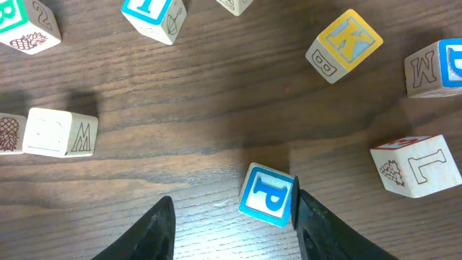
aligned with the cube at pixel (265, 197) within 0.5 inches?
no
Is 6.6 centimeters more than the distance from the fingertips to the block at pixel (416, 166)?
no
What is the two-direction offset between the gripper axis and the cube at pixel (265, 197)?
right by 0.9 inches, then down by 0.9 inches
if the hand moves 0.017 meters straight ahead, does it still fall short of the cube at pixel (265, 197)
yes
